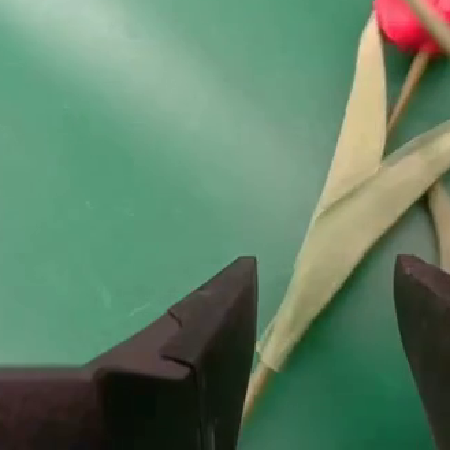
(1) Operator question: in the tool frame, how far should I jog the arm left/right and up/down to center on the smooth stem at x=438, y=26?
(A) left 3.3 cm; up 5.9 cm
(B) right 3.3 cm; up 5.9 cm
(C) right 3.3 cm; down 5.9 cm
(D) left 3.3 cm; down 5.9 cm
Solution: (B) right 3.3 cm; up 5.9 cm
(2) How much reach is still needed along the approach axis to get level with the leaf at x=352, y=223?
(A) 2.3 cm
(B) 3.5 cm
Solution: (A) 2.3 cm
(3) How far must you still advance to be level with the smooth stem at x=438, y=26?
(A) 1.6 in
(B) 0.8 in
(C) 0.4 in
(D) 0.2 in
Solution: (A) 1.6 in
